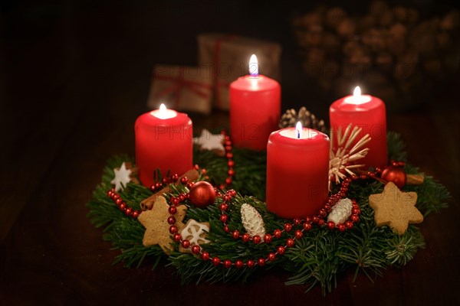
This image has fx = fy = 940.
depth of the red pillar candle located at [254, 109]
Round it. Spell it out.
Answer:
Forty-two inches
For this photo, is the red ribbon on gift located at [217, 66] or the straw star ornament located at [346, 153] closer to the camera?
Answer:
The straw star ornament
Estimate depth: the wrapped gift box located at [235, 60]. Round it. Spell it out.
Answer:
Fifty-one inches
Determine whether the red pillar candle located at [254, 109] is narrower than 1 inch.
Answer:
No
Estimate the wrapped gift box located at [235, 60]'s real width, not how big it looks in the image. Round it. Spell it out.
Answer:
Four inches
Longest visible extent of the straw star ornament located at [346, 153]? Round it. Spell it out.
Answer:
Three inches
